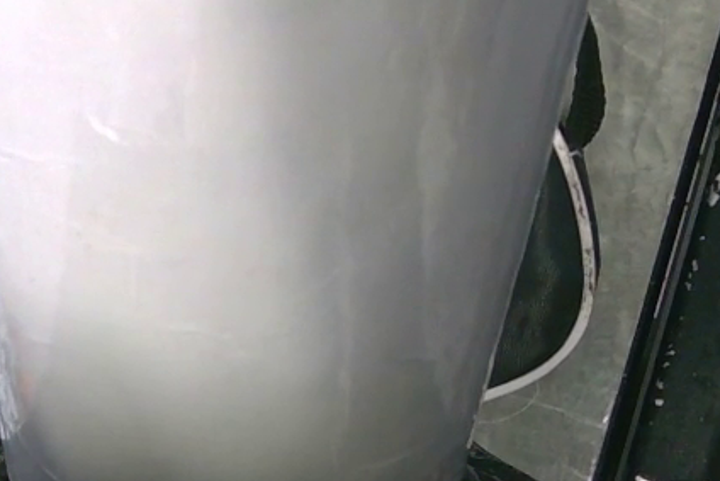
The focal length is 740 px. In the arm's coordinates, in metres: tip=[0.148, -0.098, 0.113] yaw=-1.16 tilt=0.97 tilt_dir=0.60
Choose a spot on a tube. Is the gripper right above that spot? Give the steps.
Tube: pixel (255, 250)
Spot straight below the gripper: (339, 392)
Gap right in the picture ≈ 0.029 m (as if seen from straight overhead; perspective puts the point's pixel left of the landing spot)
Gap up in the picture ≈ 0.018 m
Picture right, in the arm's axes = (cos(yaw), sin(yaw)) = (cos(-1.16), sin(-1.16)) = (0.399, -0.917)
Picture up, in the arm's axes = (-sin(yaw), cos(yaw)) = (0.917, 0.399)
Move = gap right × picture right + gap up × picture up = 0.029 × (0.399, -0.917) + 0.018 × (0.917, 0.399) = (0.028, -0.019) m
Goal = tip + move = (0.148, -0.098) + (0.028, -0.019) = (0.176, -0.117) m
Length of the move = √(0.028² + (-0.019)²) = 0.034 m
Lined up (within 0.02 m)? 0.034 ≥ 0.02, so no
